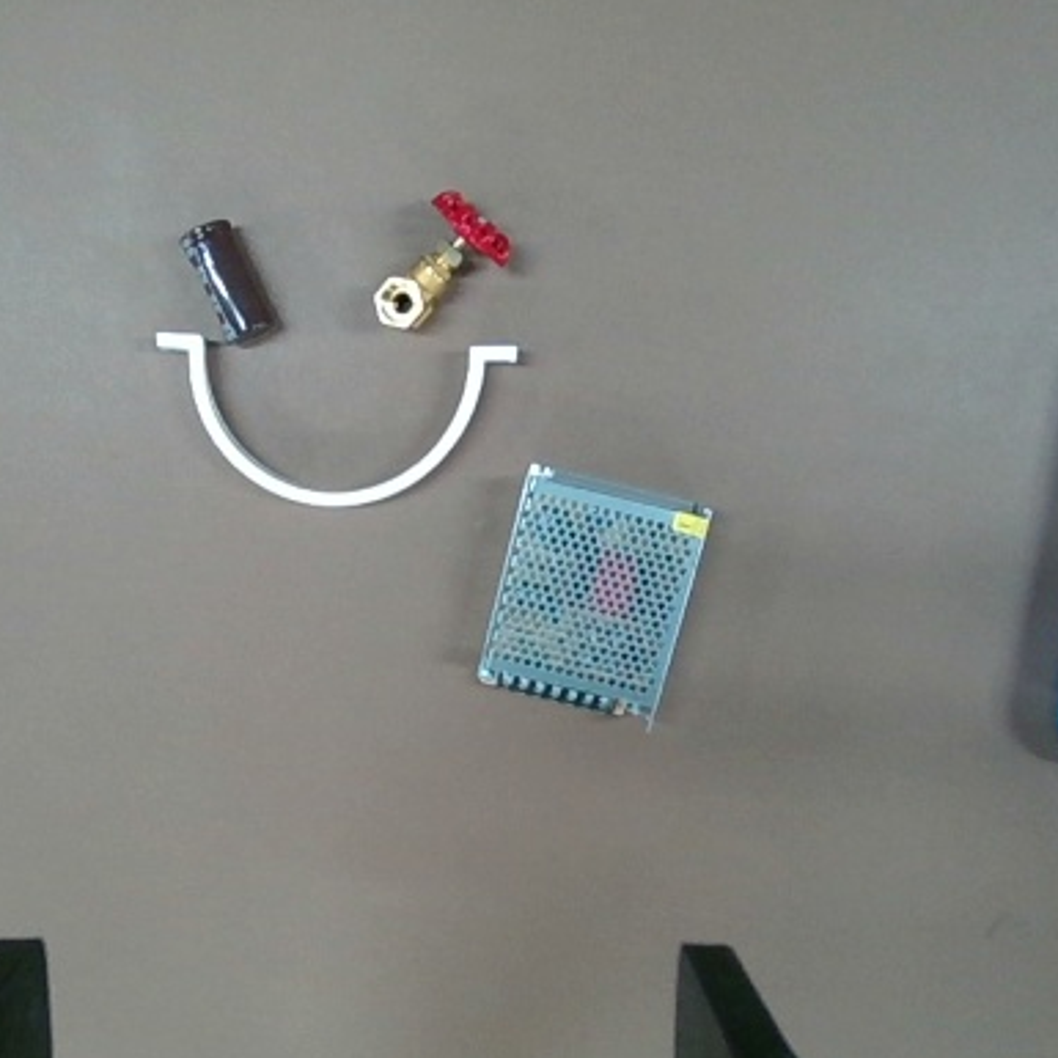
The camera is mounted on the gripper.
The estimated width of the perforated metal box is 101mm.
Relative to the camera, the capacitor at pixel (215, 251) sits at a depth of 571mm.
The distance from the camera to the perforated metal box is 585mm.
Along the camera's viewing axis, the white curved clip is 582mm out.
